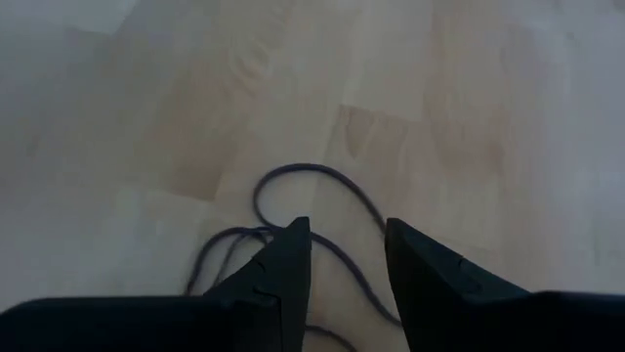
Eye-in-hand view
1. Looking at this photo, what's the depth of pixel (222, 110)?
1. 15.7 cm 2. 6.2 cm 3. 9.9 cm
1.
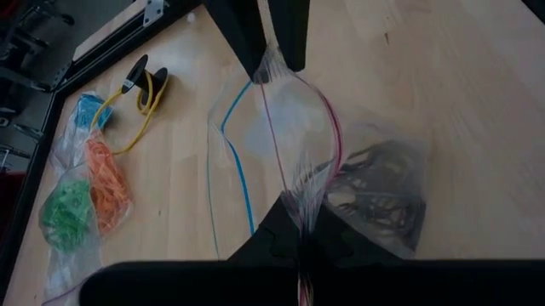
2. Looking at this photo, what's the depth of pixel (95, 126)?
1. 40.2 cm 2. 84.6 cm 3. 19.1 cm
1.
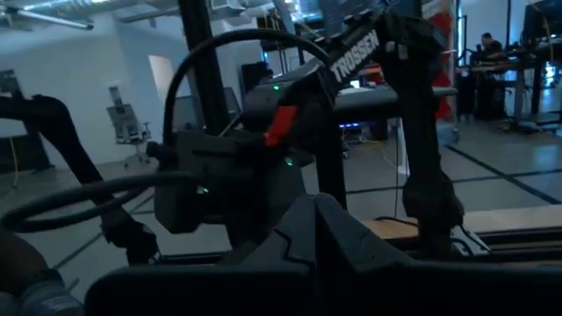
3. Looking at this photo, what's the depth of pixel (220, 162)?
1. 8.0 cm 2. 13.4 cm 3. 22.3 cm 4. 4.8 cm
3.
